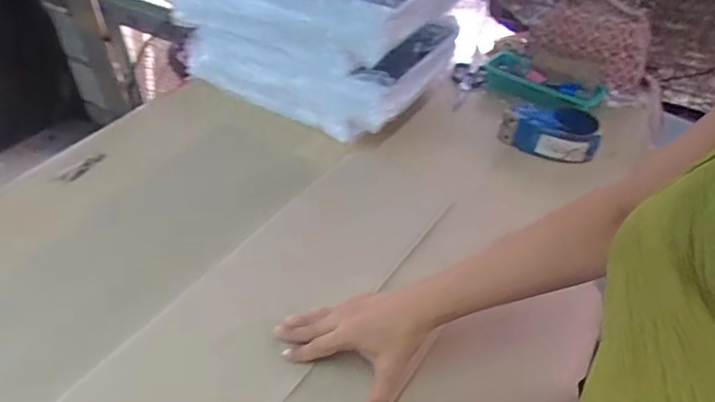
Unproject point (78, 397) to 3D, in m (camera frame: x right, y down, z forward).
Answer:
(-0.267, 0.188, 0.492)

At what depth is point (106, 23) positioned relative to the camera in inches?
78.69

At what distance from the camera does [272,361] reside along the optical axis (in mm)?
529

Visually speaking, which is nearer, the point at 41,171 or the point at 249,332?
the point at 249,332

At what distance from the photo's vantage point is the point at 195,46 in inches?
40.08

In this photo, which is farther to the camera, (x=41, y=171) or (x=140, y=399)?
(x=41, y=171)

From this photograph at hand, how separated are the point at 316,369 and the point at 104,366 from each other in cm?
21.3

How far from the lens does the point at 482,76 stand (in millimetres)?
1147

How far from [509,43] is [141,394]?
1.04 meters

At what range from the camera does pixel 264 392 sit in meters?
0.51

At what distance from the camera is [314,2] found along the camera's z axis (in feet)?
2.65

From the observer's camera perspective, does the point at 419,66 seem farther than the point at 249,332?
Yes

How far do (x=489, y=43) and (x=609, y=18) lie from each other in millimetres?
451

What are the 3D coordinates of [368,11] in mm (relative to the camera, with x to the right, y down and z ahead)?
(16, -284, 769)

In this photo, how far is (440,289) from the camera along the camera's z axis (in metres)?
0.50

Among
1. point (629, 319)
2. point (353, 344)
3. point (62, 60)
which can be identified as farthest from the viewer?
point (62, 60)

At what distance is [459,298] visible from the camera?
494 mm

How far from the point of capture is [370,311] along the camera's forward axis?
1.618 ft

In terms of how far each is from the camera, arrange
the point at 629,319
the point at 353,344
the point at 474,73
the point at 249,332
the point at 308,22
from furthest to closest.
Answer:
the point at 474,73, the point at 308,22, the point at 249,332, the point at 353,344, the point at 629,319

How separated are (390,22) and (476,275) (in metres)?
0.45

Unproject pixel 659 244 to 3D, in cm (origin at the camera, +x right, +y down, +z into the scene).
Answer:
(15.4, 2.2, 26.1)

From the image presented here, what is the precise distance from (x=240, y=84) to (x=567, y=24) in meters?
0.67

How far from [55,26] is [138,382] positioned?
2.19m
